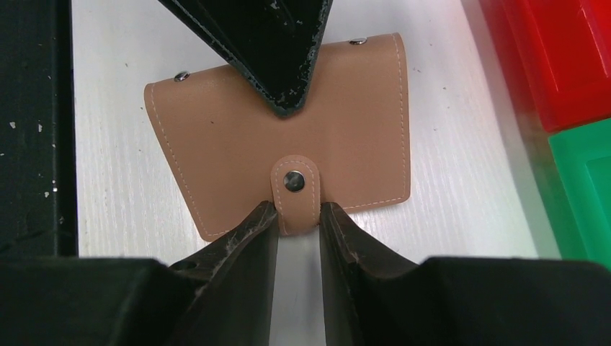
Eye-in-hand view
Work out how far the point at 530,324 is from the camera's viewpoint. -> 1.2 inches
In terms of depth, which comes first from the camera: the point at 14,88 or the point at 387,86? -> the point at 387,86
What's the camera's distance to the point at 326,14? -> 3.9 inches
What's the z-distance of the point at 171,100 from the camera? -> 4.9 inches
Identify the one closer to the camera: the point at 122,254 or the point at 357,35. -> the point at 122,254
